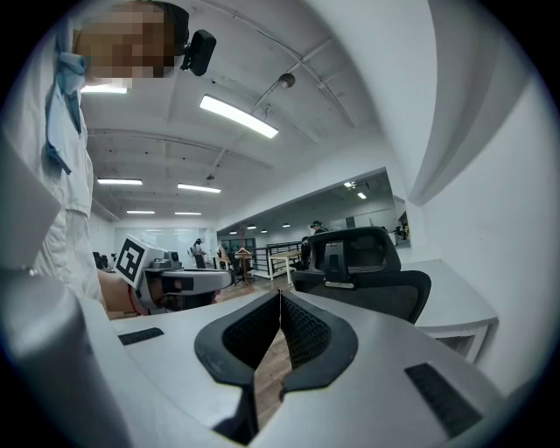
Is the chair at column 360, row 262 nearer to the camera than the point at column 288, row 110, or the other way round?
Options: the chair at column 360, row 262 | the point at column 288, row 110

the chair at column 360, row 262

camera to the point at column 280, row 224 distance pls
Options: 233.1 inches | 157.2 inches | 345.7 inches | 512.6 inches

233.1 inches

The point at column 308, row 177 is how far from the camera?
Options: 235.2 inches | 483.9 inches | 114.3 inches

114.3 inches

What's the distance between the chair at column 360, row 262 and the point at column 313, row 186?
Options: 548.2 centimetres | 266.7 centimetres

266.7 centimetres

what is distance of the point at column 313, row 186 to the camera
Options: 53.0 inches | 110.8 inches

110.8 inches

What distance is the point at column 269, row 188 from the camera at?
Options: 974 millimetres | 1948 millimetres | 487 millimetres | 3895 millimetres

3895 millimetres

